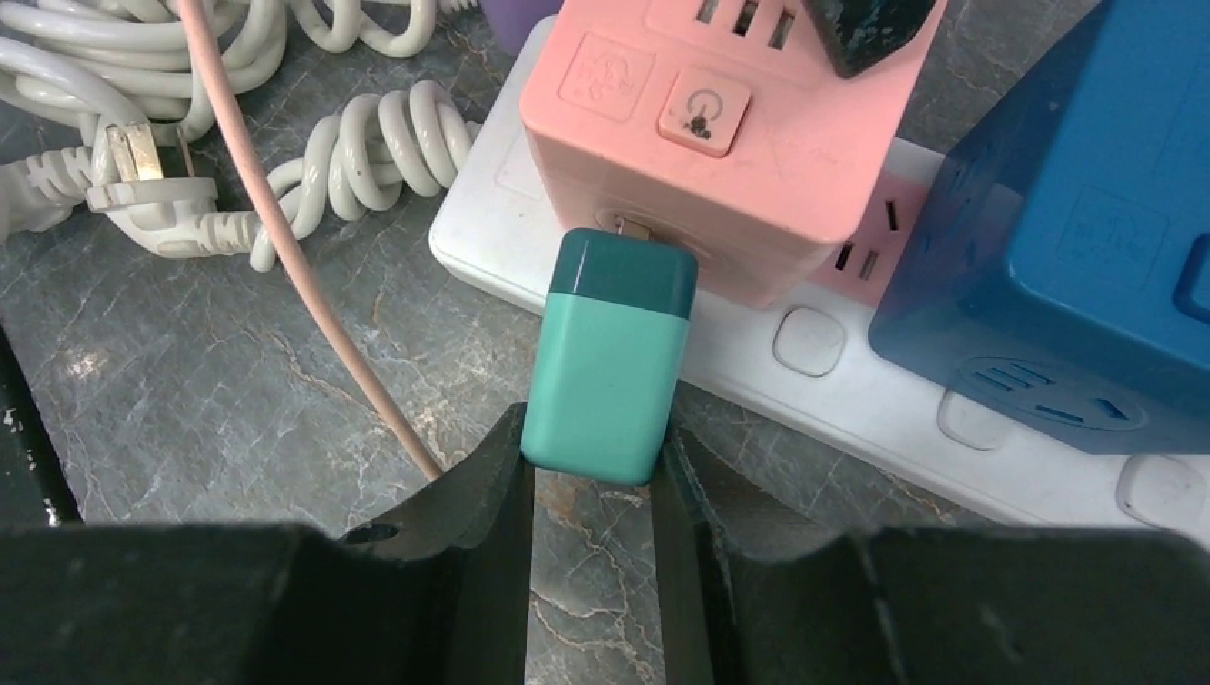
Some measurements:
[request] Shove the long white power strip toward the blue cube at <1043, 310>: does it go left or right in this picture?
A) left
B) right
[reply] B
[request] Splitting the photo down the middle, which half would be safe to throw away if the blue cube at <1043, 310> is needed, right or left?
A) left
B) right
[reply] A
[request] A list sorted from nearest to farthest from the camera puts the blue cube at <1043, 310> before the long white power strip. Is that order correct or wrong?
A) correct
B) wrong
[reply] A
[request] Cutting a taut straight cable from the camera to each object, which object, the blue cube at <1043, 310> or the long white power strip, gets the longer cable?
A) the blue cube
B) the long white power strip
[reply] B
